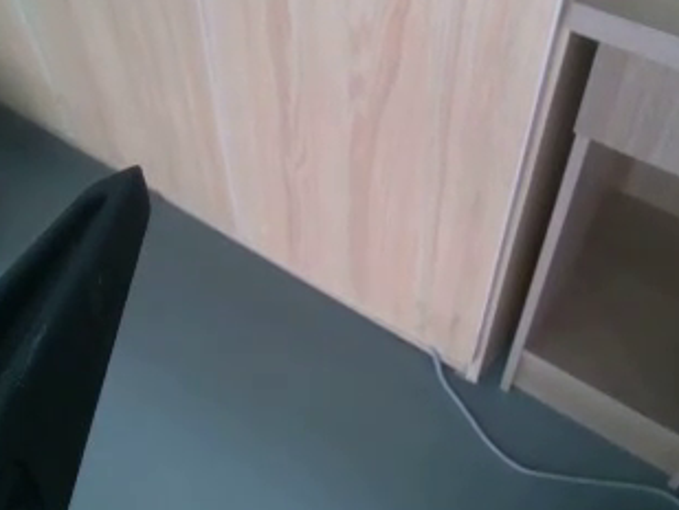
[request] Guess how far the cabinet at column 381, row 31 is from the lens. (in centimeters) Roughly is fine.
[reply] Approximately 68 centimeters.
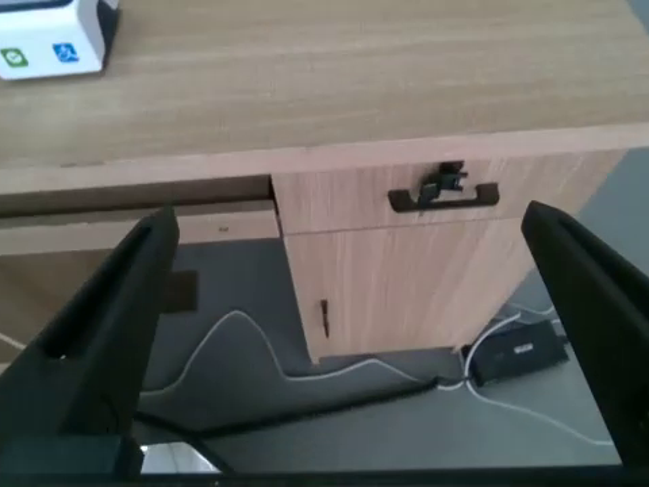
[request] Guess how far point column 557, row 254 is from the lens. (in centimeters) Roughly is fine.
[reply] Approximately 12 centimeters.
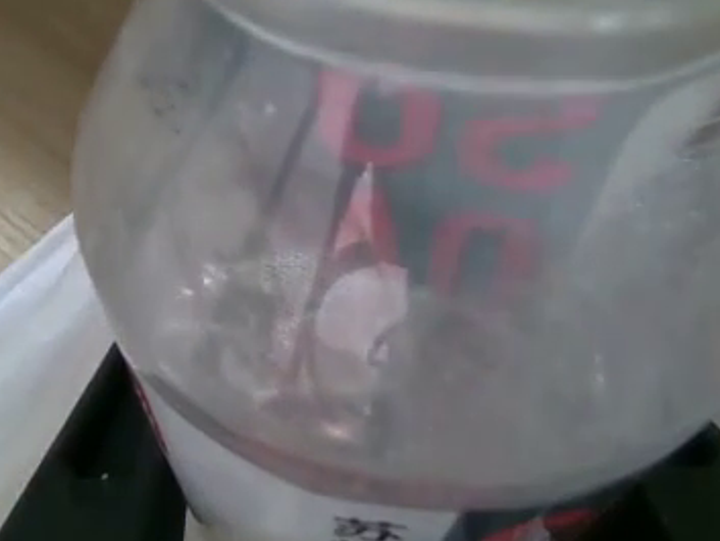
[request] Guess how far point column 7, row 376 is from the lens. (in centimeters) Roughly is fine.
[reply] Approximately 20 centimeters.
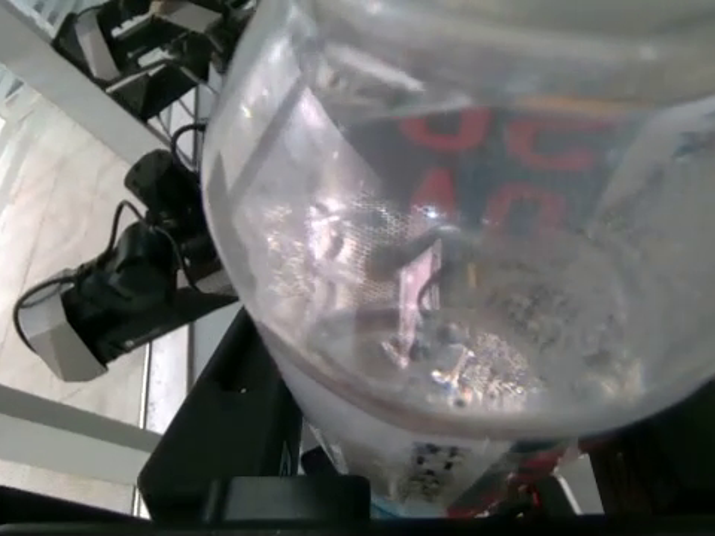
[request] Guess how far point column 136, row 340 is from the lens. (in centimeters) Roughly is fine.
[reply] Approximately 59 centimeters.
